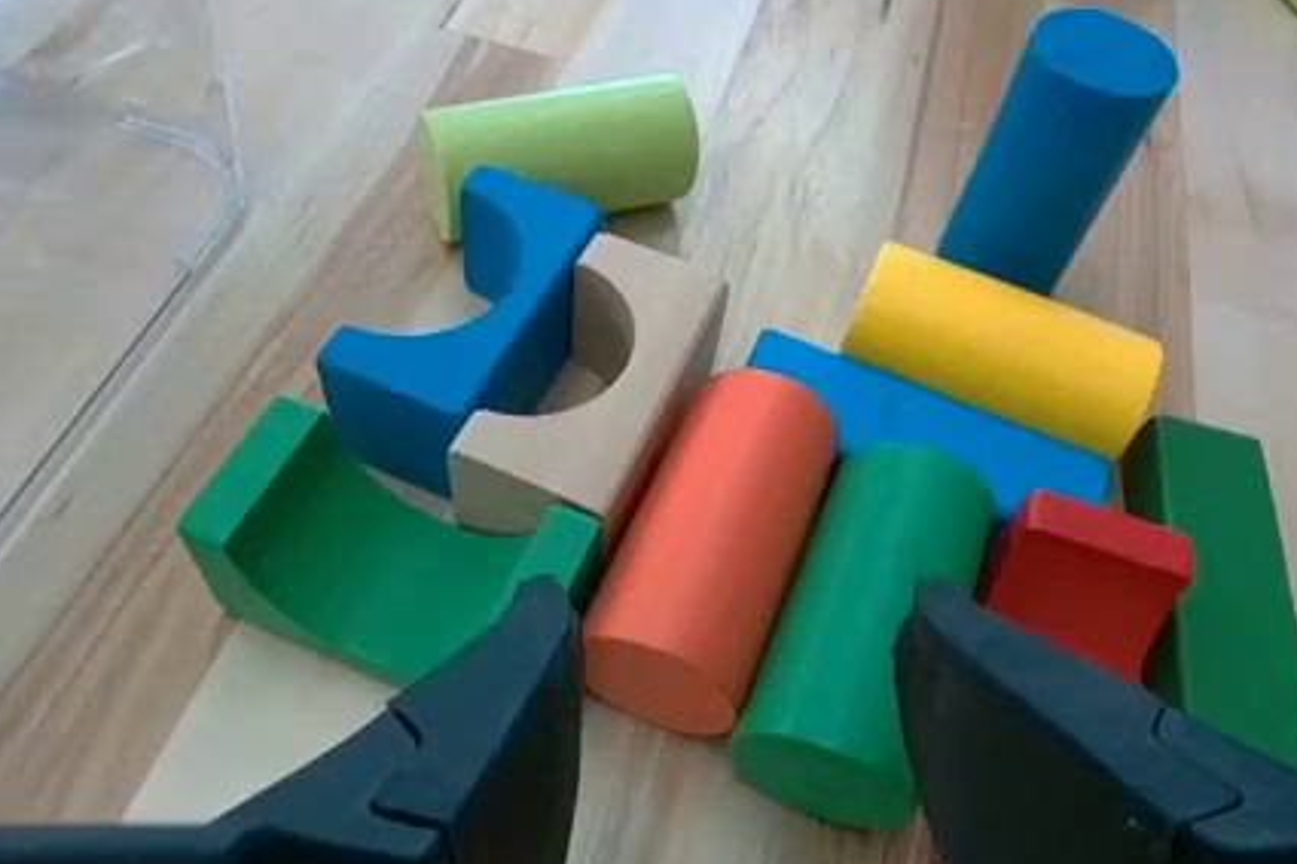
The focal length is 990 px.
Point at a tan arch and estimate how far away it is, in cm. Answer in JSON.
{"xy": [590, 413], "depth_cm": 16.9}
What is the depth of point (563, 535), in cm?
15.8
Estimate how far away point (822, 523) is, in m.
0.17
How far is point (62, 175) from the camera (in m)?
0.22
